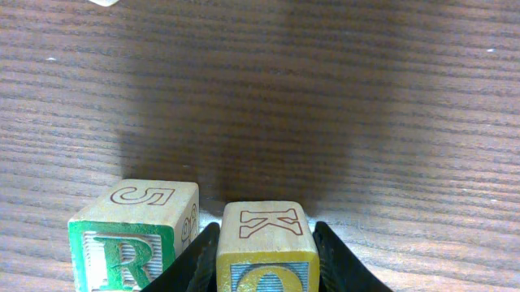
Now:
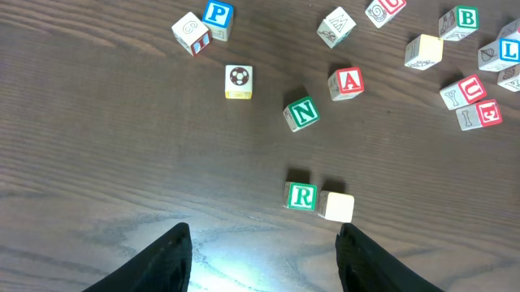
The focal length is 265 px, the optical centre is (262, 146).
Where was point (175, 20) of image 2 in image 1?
out of view
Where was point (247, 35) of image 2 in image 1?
out of view
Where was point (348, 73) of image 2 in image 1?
out of view
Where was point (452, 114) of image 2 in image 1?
out of view
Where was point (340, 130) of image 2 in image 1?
out of view
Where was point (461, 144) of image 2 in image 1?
out of view
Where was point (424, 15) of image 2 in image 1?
out of view
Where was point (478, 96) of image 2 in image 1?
out of view
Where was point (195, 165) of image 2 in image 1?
out of view
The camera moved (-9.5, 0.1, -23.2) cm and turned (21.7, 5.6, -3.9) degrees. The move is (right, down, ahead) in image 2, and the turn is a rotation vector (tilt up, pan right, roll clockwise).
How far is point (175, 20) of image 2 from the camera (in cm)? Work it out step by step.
Same point in image 1: out of view, so can't triangulate
Estimated depth ~ 32.4 cm
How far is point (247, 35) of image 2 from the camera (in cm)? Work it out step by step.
Same point in image 1: out of view, so can't triangulate
Estimated depth ~ 33.1 cm
